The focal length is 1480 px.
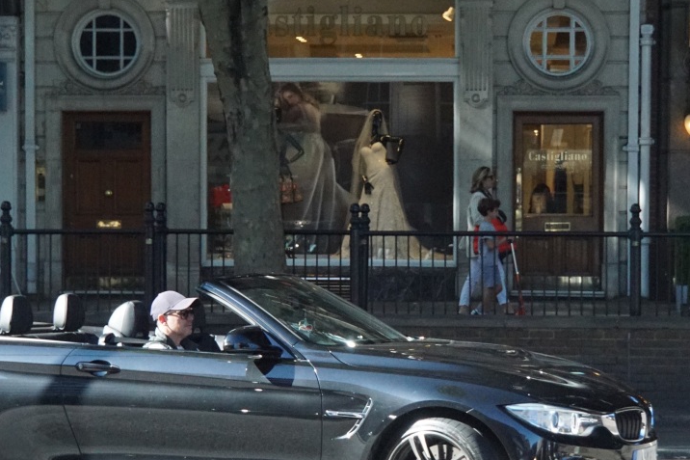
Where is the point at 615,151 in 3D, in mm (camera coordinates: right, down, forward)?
(3558, -1028, 19492)

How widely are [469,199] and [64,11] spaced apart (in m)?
6.02

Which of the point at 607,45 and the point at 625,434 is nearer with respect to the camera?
the point at 625,434

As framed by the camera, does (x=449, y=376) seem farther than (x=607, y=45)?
No

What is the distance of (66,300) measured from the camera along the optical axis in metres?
8.55

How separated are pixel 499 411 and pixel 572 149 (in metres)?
13.0

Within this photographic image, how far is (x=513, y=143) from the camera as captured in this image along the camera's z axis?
1966cm

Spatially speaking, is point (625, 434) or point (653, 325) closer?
point (625, 434)

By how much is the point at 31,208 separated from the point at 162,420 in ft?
42.3

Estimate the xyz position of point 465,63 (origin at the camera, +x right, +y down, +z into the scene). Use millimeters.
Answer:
(1583, -2177, 19473)

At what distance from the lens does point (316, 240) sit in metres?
15.5

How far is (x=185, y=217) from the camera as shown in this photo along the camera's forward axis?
19.8 m

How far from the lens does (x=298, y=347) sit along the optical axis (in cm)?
776

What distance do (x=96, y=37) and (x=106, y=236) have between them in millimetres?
5627

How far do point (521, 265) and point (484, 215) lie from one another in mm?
1551

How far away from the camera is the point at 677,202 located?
64.2 feet

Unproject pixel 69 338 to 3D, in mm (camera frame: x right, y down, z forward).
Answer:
(-1551, 615, 8418)

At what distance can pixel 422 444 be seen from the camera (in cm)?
730

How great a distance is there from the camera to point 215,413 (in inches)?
304

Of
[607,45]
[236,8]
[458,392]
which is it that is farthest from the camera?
[607,45]

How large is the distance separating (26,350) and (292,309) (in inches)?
58.3

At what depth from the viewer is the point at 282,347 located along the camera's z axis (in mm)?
7779

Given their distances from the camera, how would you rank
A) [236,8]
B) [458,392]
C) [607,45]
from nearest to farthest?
1. [458,392]
2. [236,8]
3. [607,45]
